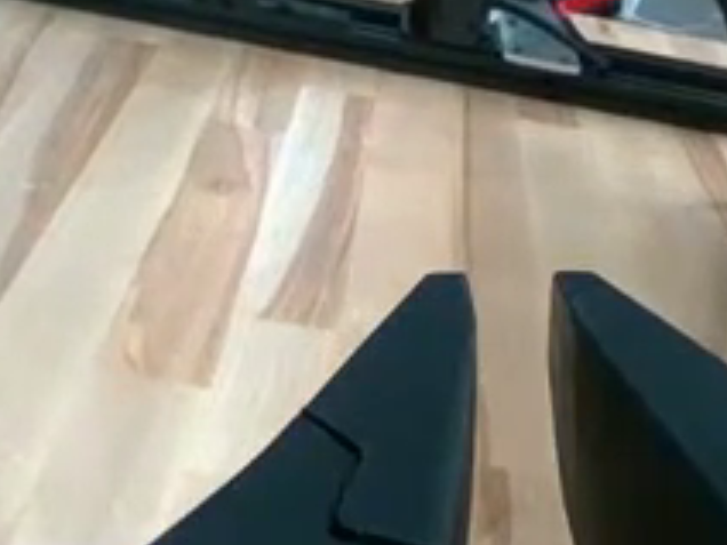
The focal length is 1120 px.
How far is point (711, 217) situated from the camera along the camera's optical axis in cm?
59.6

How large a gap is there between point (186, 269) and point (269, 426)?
0.326ft

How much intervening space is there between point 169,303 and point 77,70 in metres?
0.211

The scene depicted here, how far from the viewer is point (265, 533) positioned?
2.51 inches

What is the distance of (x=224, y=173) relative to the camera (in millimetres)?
545

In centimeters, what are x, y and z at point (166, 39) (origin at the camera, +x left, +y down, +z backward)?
(11.6, -13.9, -66.3)

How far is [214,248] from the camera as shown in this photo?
19.25 inches

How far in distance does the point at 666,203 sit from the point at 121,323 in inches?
12.13

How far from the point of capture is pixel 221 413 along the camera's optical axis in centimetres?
40.3

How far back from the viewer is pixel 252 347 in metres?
0.436

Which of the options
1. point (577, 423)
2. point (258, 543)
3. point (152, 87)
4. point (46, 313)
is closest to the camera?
point (258, 543)

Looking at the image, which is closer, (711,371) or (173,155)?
(711,371)

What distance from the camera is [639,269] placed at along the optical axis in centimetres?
53.7

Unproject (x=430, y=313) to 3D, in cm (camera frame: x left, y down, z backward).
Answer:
(-0.6, 0.3, -9.6)

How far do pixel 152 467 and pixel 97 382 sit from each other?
0.045m

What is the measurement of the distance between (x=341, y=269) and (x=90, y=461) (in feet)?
0.511

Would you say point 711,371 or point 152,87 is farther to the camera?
point 152,87

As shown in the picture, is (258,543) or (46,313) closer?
(258,543)

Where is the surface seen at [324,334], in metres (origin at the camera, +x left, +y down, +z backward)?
(0.015, 0.023, -0.450)

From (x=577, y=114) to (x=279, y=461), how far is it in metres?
0.629

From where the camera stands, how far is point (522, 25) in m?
0.707

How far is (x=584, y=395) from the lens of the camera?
0.090 metres

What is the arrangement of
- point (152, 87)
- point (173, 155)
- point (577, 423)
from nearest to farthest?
1. point (577, 423)
2. point (173, 155)
3. point (152, 87)
